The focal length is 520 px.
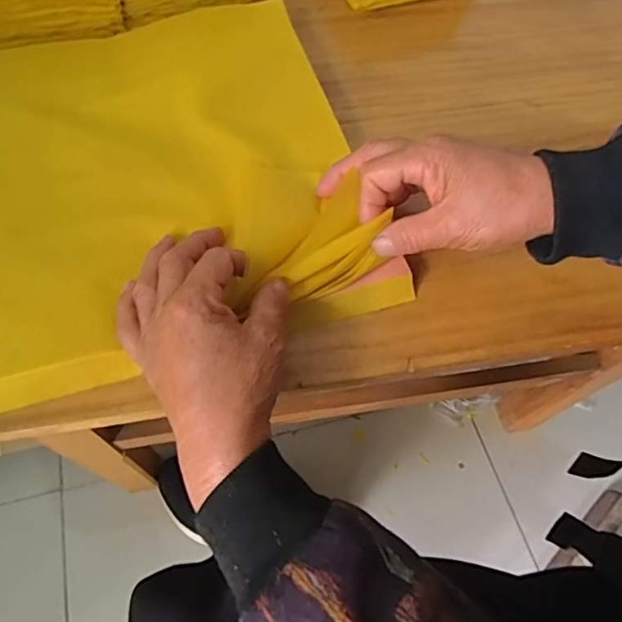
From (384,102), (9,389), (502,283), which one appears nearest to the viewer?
(9,389)

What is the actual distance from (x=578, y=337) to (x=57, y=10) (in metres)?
0.474

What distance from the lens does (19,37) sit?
41.6cm

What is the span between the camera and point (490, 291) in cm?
35.5

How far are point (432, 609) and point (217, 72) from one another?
0.386 m

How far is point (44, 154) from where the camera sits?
35.4cm

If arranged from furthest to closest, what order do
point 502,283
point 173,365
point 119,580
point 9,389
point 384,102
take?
point 119,580 > point 384,102 > point 502,283 > point 9,389 > point 173,365

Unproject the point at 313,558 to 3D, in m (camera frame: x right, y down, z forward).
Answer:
(0.000, 0.103, 0.224)

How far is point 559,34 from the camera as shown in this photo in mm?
489

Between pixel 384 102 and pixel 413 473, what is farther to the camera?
pixel 413 473

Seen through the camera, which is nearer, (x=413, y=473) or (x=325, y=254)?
(x=325, y=254)

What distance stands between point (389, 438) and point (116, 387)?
1.775 ft

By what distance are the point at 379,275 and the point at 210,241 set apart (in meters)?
0.111

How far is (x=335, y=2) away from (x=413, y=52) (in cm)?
9.8

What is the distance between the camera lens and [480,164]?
285 millimetres

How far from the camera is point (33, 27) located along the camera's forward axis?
0.412 metres

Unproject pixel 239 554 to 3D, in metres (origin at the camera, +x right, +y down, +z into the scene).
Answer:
(-0.032, 0.108, 0.236)

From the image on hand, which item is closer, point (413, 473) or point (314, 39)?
point (314, 39)

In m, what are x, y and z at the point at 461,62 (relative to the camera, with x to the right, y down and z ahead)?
(0.135, -0.225, 0.463)

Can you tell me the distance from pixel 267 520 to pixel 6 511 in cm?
62.8

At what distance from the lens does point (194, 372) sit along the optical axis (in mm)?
255

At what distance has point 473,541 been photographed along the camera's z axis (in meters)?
0.732

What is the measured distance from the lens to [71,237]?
1.069 feet
